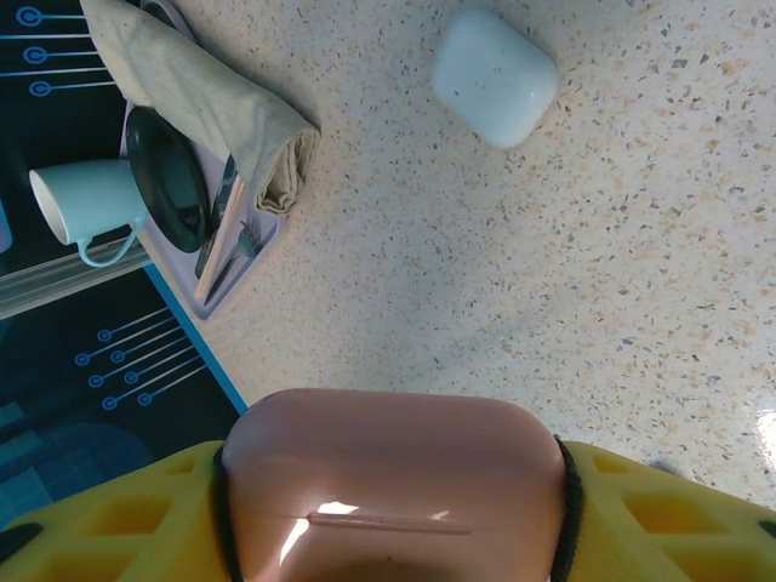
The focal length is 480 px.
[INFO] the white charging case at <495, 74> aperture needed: 5.7 centimeters
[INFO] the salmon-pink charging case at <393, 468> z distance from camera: 7.1 centimeters
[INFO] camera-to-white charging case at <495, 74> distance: 20.2 centimeters
